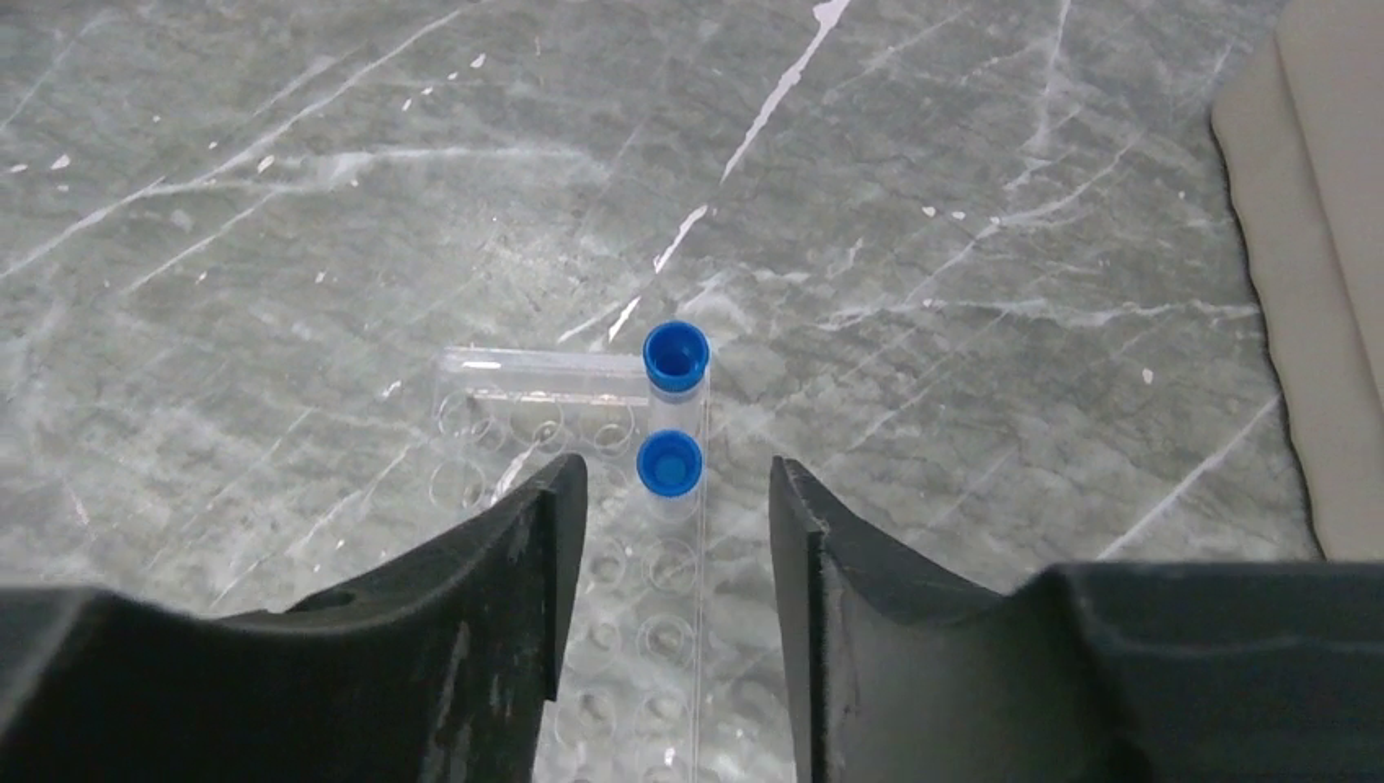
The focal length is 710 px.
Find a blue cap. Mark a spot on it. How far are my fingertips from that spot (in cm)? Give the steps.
Where the fingertips would meet: pixel (677, 477), depth ≈ 14.9 cm
Blue cap: pixel (674, 343), depth ≈ 14.3 cm
Ahead = object depth - fingertip depth = 14.3 - 14.9 = -0.6 cm
Right of the fingertips ≈ 0.0 cm
Down from the fingertips ≈ -2.8 cm
Distance = √(ahead² + right² + down²) = √((-0.6)² + 0.0² + (-2.8)²) = 2.9 cm
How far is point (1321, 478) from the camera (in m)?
0.221
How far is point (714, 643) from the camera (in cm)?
21.0
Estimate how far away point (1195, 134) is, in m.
0.268
